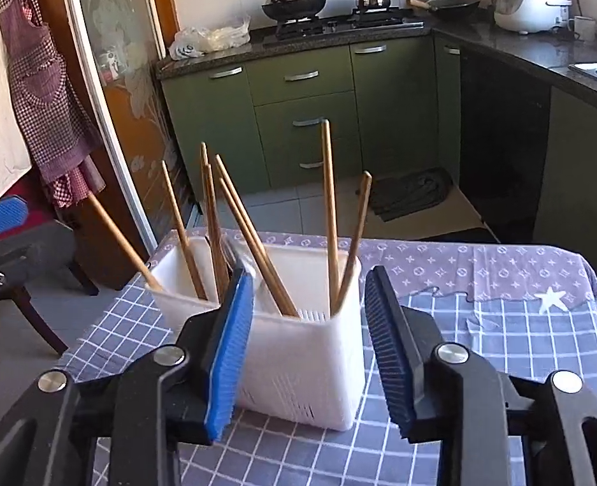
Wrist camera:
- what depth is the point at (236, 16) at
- 73.8 in
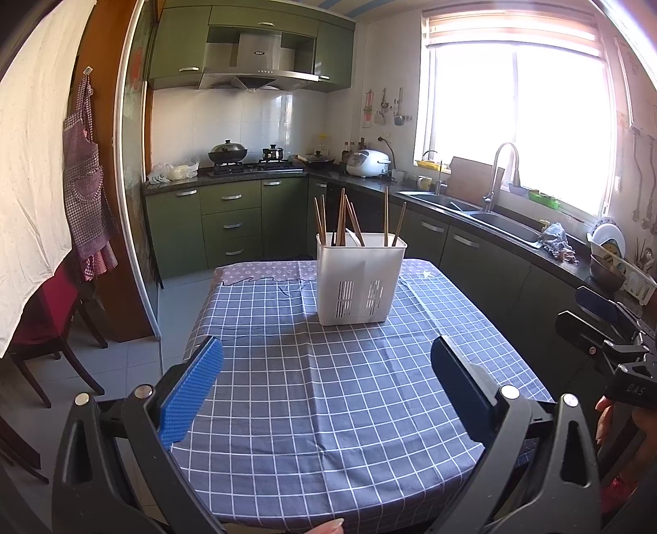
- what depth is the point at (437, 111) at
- 58.0 in
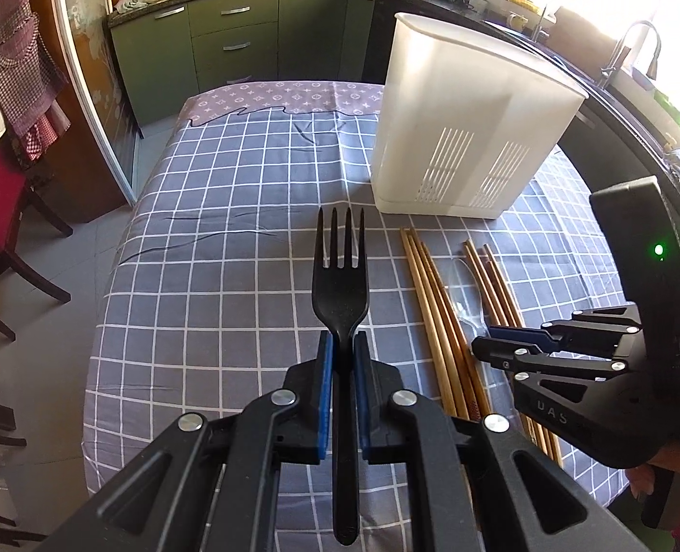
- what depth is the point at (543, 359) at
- 4.9 in
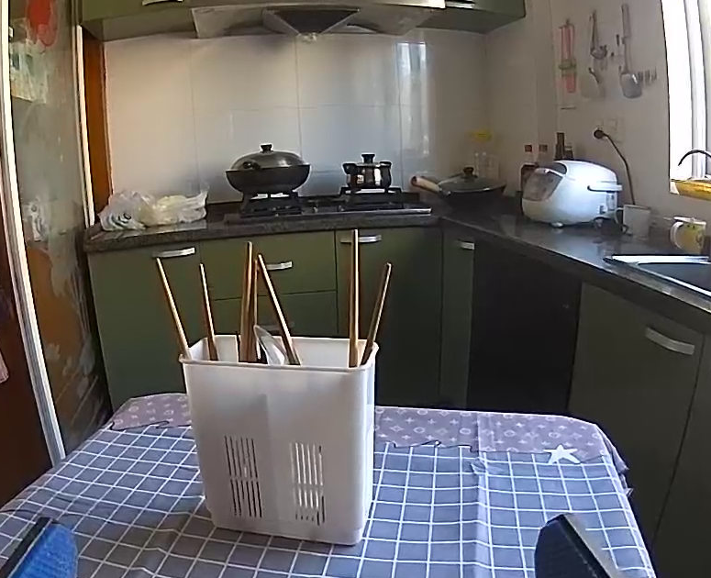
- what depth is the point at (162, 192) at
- 90.6 in
